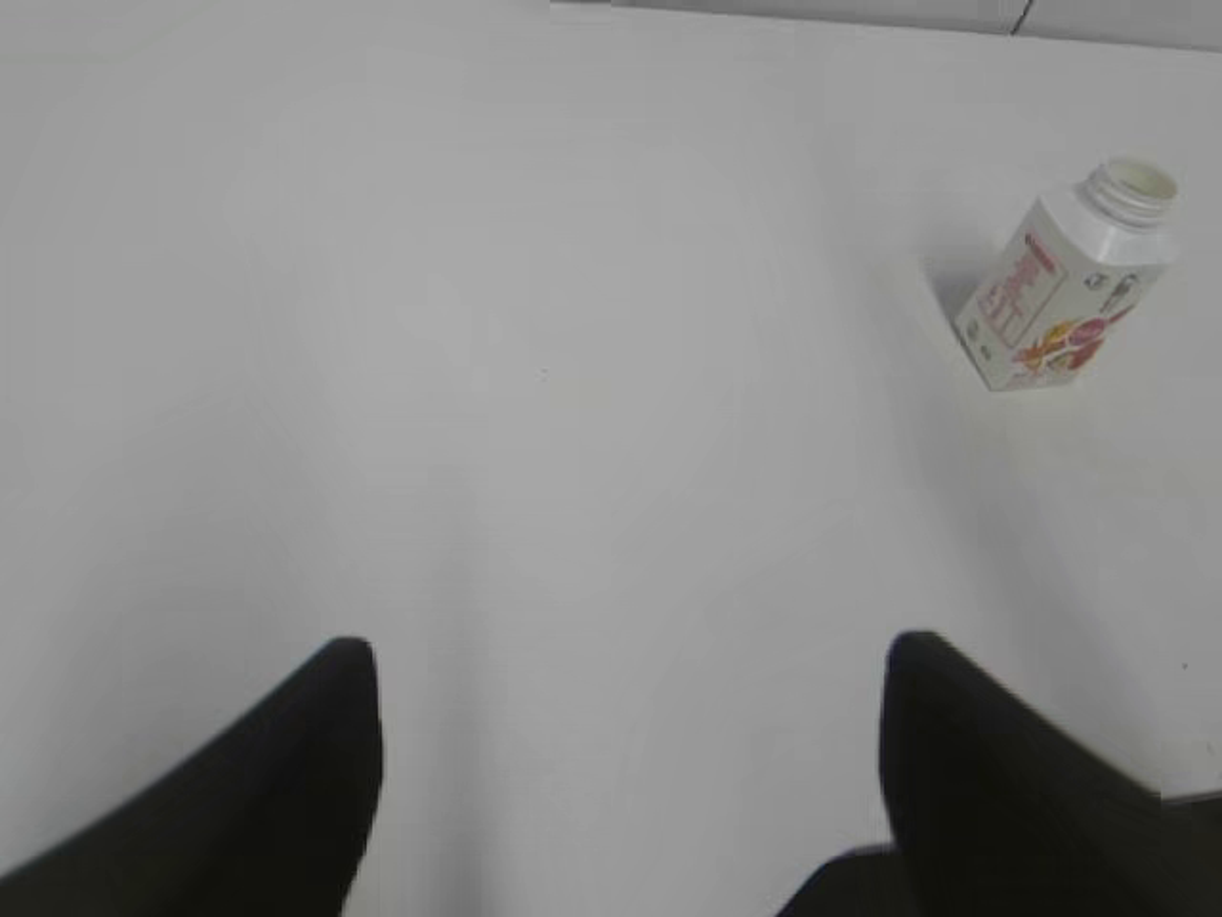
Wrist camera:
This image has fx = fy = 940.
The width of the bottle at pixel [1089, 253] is 6 cm.
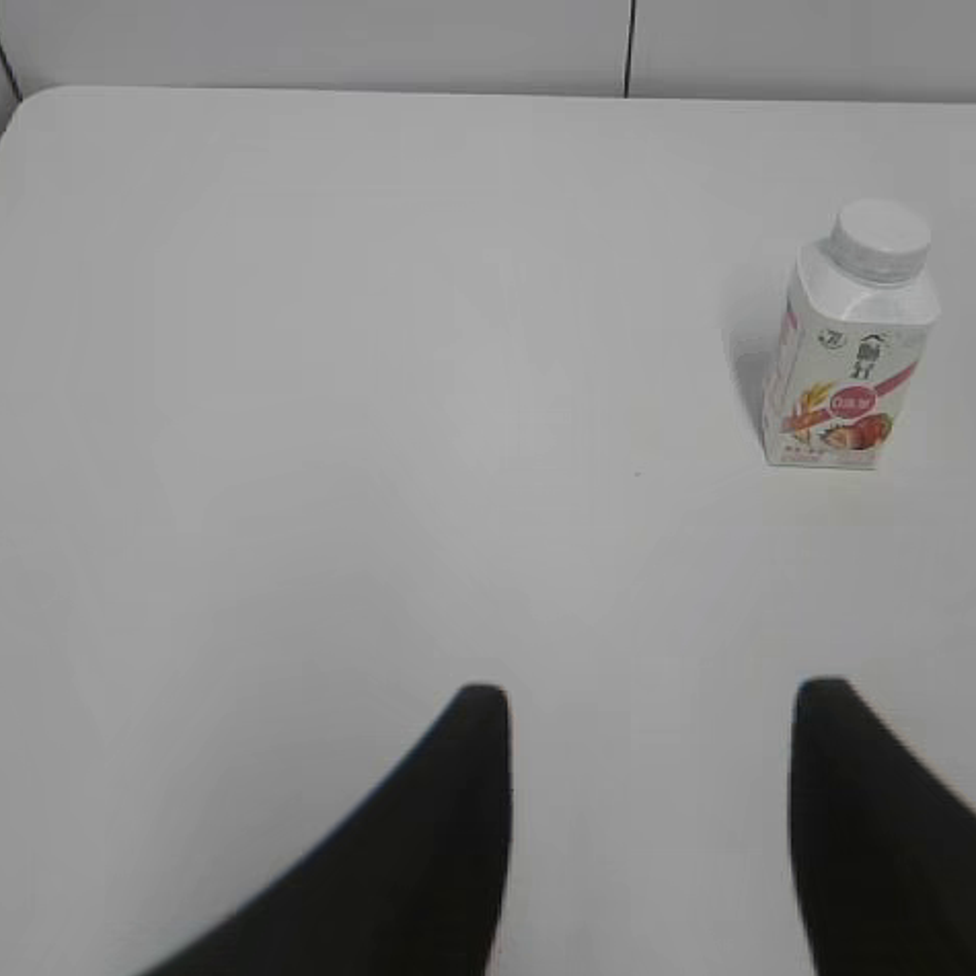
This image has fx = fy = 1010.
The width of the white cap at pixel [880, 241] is 4 cm.
